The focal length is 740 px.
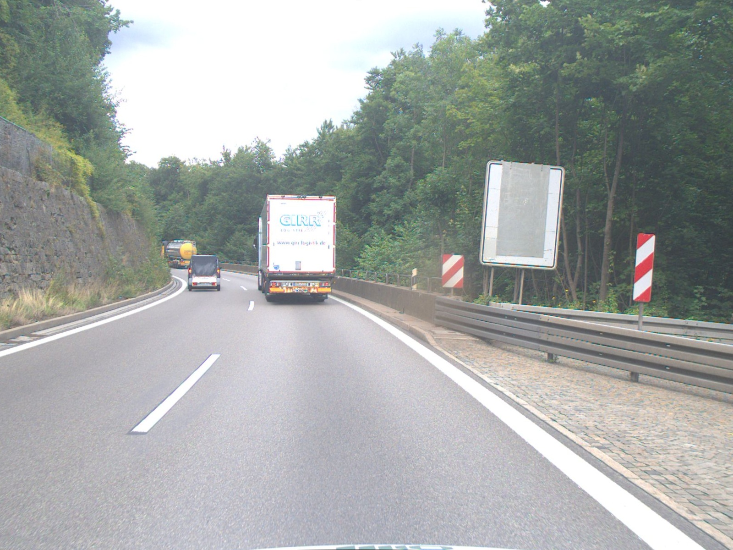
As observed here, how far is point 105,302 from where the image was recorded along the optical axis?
25220mm

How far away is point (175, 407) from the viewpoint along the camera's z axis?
8.15 metres

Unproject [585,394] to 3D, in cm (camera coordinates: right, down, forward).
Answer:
(289, 150, 981)

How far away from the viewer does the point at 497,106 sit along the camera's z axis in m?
25.6

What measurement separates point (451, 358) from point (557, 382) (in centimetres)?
235

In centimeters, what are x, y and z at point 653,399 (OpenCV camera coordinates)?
(376, 156, 975)

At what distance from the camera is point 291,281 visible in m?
30.4

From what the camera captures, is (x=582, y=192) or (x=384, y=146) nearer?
(x=582, y=192)

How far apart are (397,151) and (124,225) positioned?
114 feet

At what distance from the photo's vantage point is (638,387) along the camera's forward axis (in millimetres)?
10881

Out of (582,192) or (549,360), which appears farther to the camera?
(582,192)

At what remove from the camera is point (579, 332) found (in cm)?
1252

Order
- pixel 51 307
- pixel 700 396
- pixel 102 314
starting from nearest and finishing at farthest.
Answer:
pixel 700 396, pixel 51 307, pixel 102 314

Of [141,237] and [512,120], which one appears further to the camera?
[141,237]

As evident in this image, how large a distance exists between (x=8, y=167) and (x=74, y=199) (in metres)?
5.02

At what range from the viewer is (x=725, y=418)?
8.63 meters

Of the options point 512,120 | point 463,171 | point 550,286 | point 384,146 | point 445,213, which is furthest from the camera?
point 384,146

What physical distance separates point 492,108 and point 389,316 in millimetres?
8896

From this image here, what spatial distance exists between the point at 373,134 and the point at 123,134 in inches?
1099

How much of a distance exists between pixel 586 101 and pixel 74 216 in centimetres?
1779

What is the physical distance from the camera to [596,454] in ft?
20.5

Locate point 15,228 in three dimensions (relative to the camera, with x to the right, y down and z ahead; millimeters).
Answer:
(-9287, -1189, 19429)

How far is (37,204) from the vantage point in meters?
21.8
